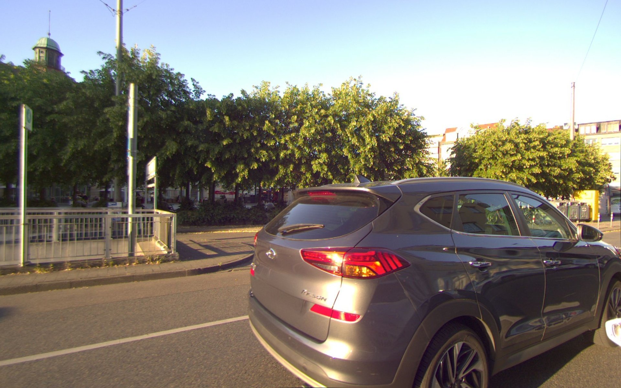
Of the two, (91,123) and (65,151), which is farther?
(91,123)

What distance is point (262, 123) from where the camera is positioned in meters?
16.8

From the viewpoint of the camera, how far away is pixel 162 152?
14.6 metres

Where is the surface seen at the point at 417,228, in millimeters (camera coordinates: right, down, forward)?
(667, 198, 2028)

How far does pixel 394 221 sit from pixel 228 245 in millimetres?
8302

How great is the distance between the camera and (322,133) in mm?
17155

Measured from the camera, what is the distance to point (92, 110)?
1512 centimetres

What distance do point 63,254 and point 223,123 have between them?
28.9ft

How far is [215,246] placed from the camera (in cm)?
933

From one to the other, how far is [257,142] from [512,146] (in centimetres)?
1732

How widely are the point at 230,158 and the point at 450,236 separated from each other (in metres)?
14.9

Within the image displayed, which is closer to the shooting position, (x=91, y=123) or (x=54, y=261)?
(x=54, y=261)

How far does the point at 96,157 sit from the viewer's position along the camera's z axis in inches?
578

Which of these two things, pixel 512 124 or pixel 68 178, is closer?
pixel 68 178

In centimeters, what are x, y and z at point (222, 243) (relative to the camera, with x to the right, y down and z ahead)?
(-278, 141, 981)

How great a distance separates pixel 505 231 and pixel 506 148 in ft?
72.8

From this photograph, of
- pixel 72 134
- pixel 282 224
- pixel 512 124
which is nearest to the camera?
pixel 282 224

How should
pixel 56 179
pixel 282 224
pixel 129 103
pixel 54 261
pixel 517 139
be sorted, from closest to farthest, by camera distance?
pixel 282 224, pixel 129 103, pixel 54 261, pixel 56 179, pixel 517 139

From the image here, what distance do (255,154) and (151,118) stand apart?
5132mm

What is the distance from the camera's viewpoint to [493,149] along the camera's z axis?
21.8m

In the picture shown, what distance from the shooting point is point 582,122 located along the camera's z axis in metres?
73.8

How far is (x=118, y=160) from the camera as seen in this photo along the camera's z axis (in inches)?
574

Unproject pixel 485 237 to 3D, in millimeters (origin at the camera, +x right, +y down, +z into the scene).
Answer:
(1250, 287, 2307)
